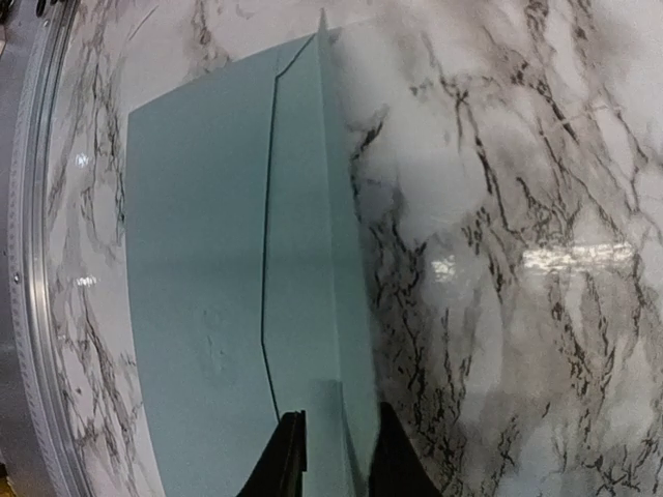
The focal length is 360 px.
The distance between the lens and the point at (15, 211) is 25.8 centimeters.
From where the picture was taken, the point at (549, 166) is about 8.5 centimeters away.
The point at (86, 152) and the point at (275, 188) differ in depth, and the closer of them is the point at (275, 188).
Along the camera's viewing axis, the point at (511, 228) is 9.0 centimeters out.
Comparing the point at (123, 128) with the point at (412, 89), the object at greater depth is the point at (123, 128).
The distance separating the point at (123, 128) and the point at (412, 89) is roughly 15.0 centimeters.
